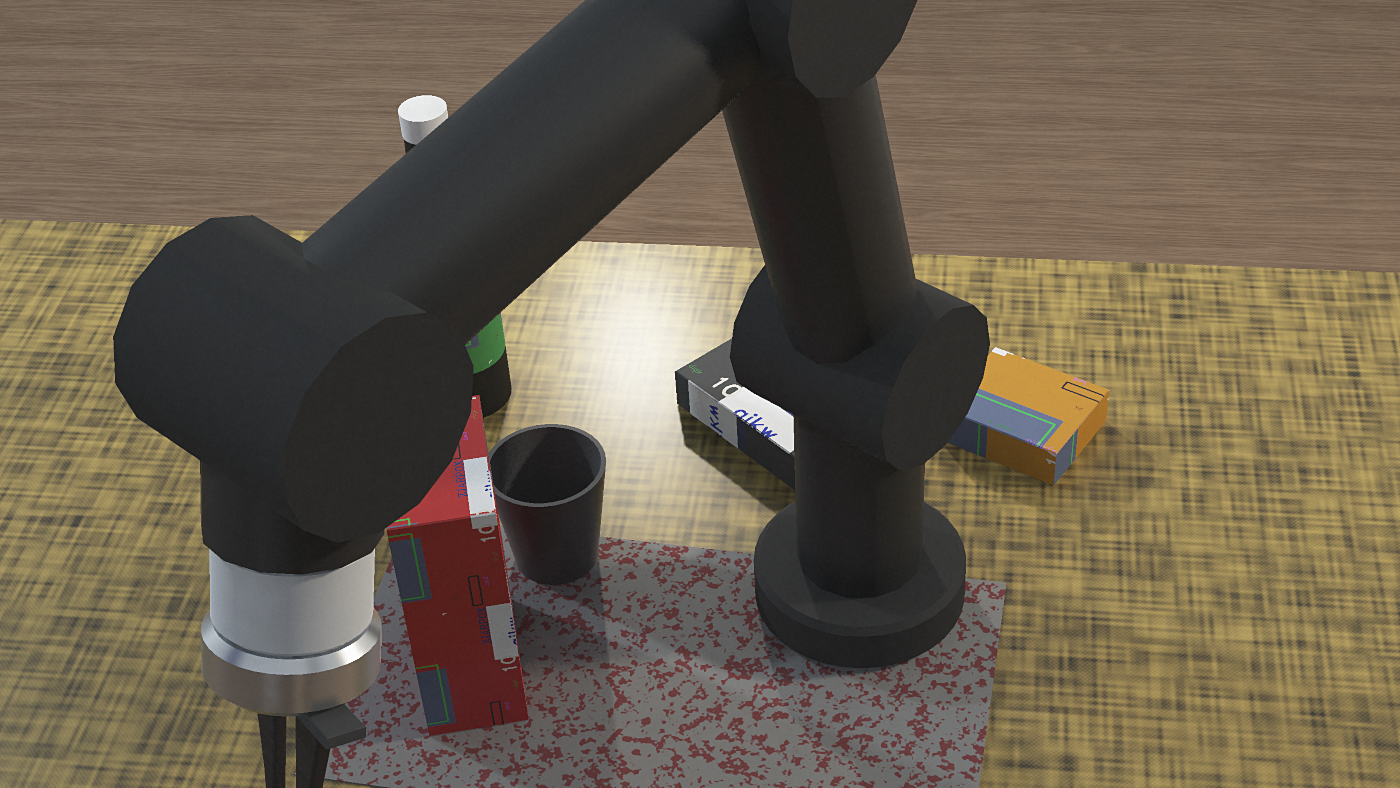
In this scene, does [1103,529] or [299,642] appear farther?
[1103,529]

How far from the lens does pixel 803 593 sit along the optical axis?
1.195 meters

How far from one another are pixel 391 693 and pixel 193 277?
468 millimetres

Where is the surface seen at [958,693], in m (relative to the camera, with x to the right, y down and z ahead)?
(0.150, 0.173, 1.176)

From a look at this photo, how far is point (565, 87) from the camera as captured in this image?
0.828m

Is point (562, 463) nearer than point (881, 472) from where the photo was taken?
No

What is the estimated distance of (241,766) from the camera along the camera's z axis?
1163 mm

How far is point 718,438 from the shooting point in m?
1.357

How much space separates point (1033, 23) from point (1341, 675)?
1.985 m

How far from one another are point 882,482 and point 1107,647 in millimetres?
184

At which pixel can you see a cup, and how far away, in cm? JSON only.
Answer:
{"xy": [547, 477], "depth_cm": 127.5}

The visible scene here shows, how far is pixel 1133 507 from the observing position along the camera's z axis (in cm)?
128.8

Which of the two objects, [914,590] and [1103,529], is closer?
[914,590]

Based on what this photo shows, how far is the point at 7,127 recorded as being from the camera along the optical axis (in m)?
2.944

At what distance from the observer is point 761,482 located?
4.339 ft

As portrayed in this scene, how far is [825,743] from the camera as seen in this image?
45.40 inches

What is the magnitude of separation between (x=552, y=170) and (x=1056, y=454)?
22.20 inches

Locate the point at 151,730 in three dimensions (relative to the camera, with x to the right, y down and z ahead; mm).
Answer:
(-320, 197, 1187)
